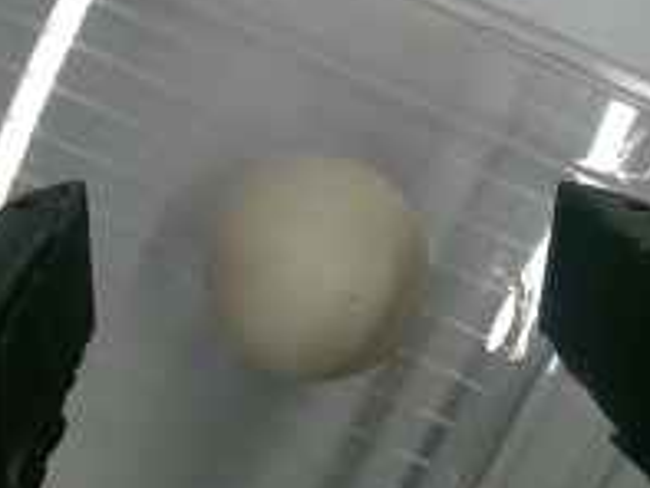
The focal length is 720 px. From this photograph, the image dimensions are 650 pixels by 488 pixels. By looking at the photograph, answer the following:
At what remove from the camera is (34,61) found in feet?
0.499

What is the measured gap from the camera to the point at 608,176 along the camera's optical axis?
0.160 metres

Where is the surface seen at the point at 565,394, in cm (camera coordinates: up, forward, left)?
(-3.4, 17.0, -5.4)

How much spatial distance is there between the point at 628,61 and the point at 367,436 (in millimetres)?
101

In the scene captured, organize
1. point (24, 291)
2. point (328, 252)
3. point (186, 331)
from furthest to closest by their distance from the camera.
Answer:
1. point (186, 331)
2. point (328, 252)
3. point (24, 291)

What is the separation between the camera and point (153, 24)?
5.96 inches

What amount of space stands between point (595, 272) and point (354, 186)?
0.061 meters

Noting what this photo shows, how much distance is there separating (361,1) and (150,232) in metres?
0.069

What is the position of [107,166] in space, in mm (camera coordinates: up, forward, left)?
(17, 157, 49)

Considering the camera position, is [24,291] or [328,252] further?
[328,252]

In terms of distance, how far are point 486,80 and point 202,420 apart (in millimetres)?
101

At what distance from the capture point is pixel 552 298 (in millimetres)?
110

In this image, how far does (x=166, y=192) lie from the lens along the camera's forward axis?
0.159 metres

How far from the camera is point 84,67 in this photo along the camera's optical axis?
6.01 inches

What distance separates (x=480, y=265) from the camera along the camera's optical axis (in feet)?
0.534

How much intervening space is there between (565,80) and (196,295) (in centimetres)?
9.4

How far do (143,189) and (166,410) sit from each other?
0.053 meters

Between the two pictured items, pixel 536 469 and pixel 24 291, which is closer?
pixel 24 291

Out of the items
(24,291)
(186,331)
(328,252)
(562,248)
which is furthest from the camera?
(186,331)

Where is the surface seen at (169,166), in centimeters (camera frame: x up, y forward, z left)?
(1.7, 15.7, 3.5)

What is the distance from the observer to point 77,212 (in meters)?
0.093

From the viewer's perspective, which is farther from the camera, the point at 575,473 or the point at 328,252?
the point at 575,473

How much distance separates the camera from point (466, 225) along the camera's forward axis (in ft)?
0.528
